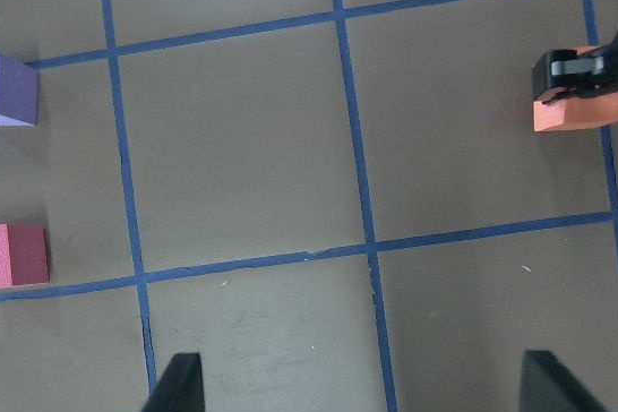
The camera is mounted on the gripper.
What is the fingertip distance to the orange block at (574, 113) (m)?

Something like 0.380 m.

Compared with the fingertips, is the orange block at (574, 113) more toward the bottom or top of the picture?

The orange block at (574, 113) is nearer the top of the picture than the fingertips.

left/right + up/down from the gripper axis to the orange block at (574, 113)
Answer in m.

Move 0.195 m to the right and 0.080 m up.

